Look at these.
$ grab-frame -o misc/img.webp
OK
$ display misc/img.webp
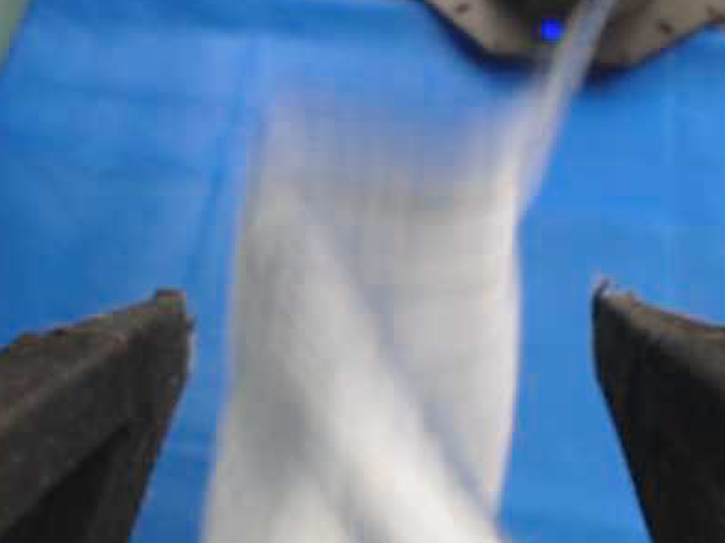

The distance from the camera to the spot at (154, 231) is 67 centimeters.
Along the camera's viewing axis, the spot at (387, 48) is 77 centimeters out.
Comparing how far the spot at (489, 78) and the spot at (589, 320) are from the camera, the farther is the spot at (489, 78).
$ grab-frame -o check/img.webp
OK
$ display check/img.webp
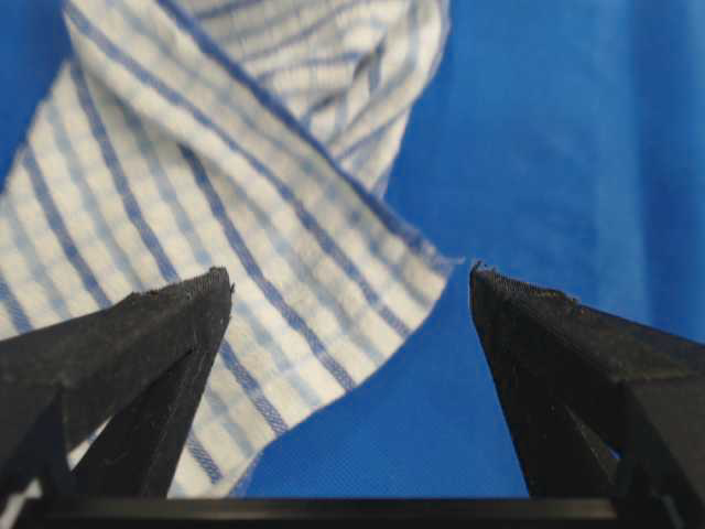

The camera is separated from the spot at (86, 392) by 10 centimeters.
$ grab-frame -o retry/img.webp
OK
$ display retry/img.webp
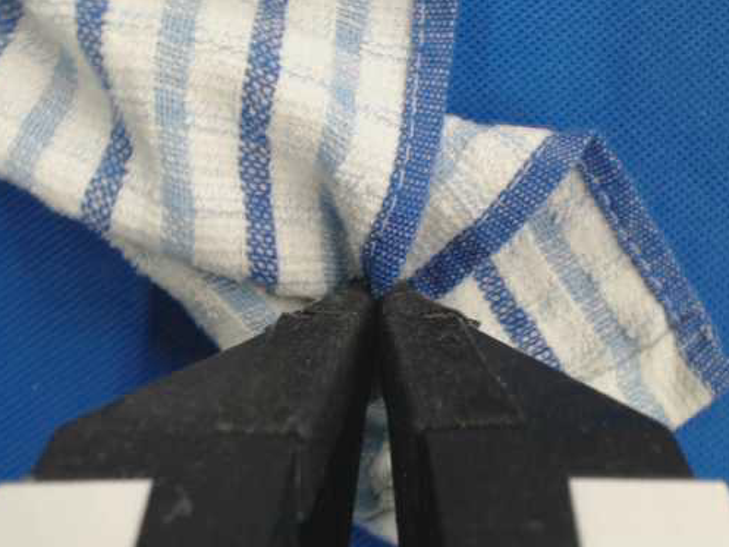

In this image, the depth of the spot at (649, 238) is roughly 16 centimeters.
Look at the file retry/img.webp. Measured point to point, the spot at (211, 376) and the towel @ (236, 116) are 5 centimeters apart.
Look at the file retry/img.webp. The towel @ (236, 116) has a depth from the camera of 14 centimeters.
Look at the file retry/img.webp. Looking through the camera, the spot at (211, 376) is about 10 centimeters away.
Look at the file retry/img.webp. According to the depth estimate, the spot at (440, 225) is 15 centimeters from the camera.
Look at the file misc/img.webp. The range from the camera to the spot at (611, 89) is 75 centimeters.
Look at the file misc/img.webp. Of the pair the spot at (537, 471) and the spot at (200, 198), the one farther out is the spot at (200, 198).
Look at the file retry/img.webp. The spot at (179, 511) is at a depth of 7 centimeters.
